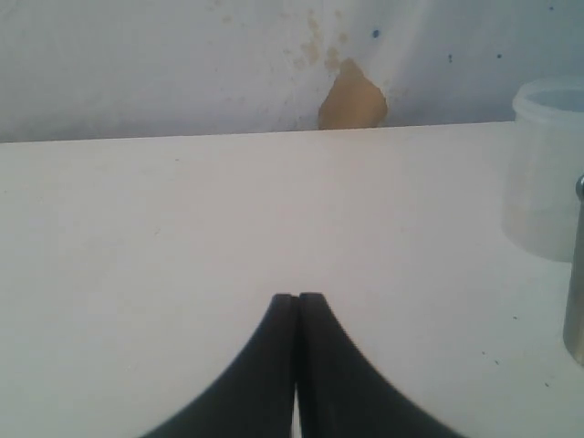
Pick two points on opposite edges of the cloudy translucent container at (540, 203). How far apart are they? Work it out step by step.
Real size ≈ 16.0 cm
Opposite edges: (536, 253), (554, 77)
Size in the image = √((554 − 536)² + (253 − 77)²) = 177 px
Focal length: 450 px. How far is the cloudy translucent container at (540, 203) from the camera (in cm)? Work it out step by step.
Depth = focal length × real size ÷ size in the image = 450 × 16.0 ÷ 177 = 40.7 cm
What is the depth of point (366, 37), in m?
0.656
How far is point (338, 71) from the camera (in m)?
0.683
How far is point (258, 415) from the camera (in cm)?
6.4
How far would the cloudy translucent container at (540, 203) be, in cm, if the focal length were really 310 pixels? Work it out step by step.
Depth = focal length × real size ÷ size in the image = 310 × 16.0 ÷ 177 = 28.0 cm
